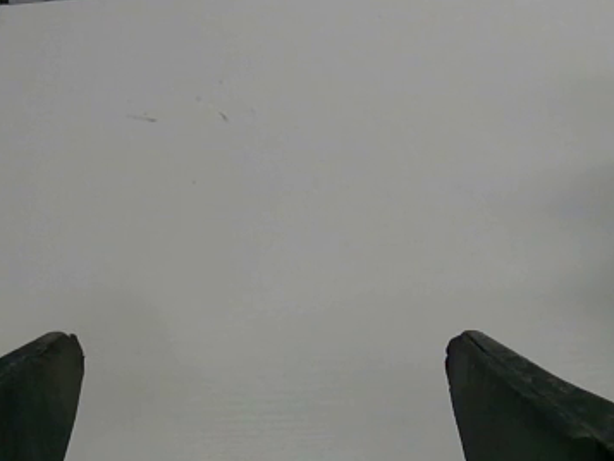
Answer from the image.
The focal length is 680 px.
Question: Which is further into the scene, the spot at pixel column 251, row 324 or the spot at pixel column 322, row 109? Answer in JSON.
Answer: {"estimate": "spot at pixel column 322, row 109"}

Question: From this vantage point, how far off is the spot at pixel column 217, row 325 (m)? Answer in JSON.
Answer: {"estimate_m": 0.379}

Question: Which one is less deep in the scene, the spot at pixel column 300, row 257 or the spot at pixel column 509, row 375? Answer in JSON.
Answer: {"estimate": "spot at pixel column 509, row 375"}

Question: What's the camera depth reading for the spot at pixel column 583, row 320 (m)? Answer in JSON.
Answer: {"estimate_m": 0.371}

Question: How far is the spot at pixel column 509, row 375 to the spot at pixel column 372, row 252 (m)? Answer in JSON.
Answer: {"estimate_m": 0.288}

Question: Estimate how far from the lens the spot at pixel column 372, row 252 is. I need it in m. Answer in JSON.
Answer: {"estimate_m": 0.401}

